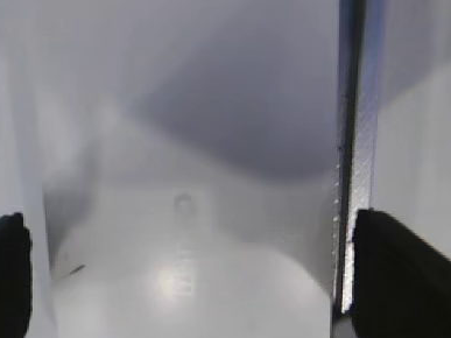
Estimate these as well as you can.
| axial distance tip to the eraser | 6 mm |
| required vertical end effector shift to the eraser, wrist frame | up by 17 mm |
